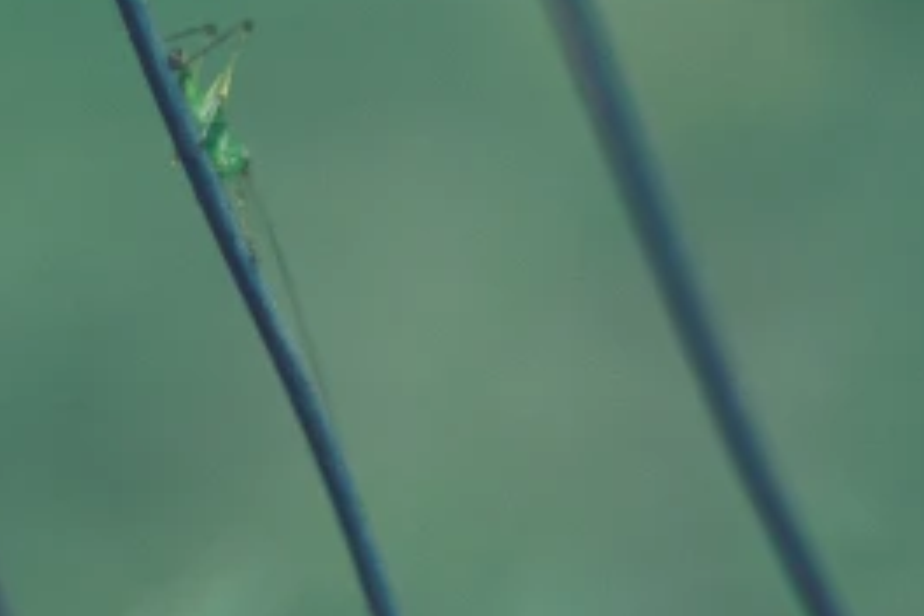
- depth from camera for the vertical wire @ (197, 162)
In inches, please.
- Depth: 10.7 in.
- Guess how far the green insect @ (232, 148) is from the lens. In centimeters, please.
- It's 30.3 cm away.
